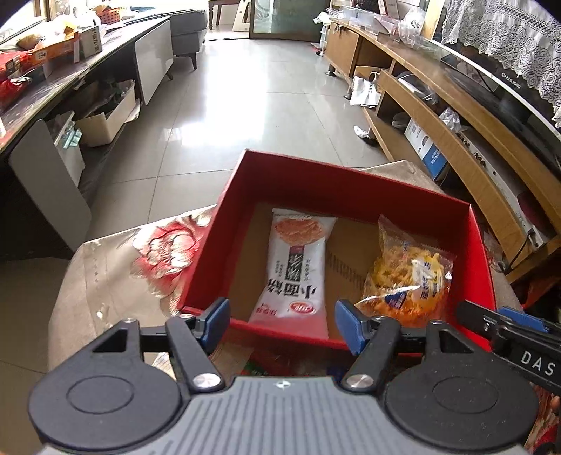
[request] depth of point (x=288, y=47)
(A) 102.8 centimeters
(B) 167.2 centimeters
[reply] (B) 167.2 centimeters
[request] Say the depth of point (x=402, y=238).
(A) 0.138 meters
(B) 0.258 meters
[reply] (B) 0.258 meters
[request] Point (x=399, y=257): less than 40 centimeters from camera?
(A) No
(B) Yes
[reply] (B) Yes
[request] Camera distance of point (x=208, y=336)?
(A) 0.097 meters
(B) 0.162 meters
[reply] (A) 0.097 meters
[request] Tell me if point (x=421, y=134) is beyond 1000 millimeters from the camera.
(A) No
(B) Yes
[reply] (A) No
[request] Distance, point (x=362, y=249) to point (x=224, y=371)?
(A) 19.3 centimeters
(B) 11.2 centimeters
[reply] (A) 19.3 centimeters
